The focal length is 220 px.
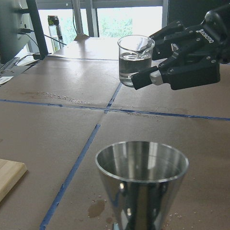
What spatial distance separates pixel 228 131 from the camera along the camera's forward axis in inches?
19.11

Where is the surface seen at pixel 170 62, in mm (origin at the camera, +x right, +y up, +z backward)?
(67, 64, -267)

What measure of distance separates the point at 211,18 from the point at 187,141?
0.264 metres

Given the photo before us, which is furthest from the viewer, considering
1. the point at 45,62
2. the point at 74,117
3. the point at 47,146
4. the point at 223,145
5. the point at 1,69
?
the point at 1,69

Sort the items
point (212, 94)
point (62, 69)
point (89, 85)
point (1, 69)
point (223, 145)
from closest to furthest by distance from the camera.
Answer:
point (223, 145) < point (212, 94) < point (89, 85) < point (62, 69) < point (1, 69)

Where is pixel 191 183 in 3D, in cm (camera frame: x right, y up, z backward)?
(13.0, -11.5, -37.3)

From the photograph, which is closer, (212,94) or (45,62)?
(212,94)

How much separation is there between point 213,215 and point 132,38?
10.86 inches

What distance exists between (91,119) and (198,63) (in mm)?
345

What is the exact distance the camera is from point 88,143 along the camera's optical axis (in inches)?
18.88

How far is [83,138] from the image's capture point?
0.496 metres

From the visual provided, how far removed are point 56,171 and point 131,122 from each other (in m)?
0.212

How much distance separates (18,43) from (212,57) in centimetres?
93.8

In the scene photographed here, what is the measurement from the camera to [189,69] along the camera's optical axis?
0.853ft

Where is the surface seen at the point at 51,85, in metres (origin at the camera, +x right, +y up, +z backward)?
(-0.211, 0.101, -0.755)

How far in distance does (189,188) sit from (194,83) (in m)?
0.188

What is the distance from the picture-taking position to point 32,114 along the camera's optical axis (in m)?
0.596

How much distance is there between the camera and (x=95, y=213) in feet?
1.103

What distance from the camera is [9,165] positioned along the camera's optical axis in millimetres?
411

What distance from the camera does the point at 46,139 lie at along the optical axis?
1.648 feet

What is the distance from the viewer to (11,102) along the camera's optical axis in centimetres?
66.2

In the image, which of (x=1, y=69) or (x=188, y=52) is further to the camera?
(x=1, y=69)

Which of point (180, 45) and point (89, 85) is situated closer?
point (180, 45)
